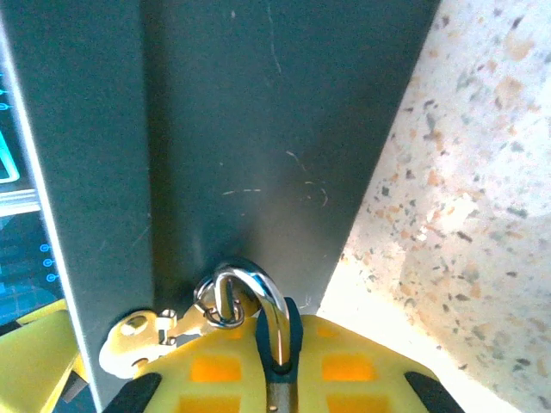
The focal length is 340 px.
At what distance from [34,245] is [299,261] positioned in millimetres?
891

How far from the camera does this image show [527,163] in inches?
2.44

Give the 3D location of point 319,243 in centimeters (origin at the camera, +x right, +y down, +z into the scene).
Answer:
(1.2, 0.9, 9.6)

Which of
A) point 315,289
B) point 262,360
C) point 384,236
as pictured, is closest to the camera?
point 262,360

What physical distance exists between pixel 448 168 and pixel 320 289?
6.0cm

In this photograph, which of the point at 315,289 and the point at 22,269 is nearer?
the point at 315,289

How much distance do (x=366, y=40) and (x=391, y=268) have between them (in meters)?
0.059

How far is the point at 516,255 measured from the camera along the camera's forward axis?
66 millimetres

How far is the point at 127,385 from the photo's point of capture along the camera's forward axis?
6.1 cm

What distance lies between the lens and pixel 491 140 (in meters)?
0.066

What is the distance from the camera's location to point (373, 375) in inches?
2.45

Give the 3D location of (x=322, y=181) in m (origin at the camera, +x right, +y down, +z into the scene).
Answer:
(0.011, -0.007, 0.081)

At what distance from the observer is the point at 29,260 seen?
763 mm

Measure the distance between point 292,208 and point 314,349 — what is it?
0.105 ft

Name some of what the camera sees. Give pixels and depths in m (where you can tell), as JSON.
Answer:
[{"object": "padlock", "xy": [292, 321], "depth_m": 0.083}, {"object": "pale latch plate", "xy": [133, 340], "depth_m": 0.077}, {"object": "silvery shackle", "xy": [265, 301], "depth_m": 0.071}, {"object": "small metal ring", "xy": [216, 308]}]

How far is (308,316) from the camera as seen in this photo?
0.089m

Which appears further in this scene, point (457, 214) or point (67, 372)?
point (67, 372)

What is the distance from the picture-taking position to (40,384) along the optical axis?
0.114 metres
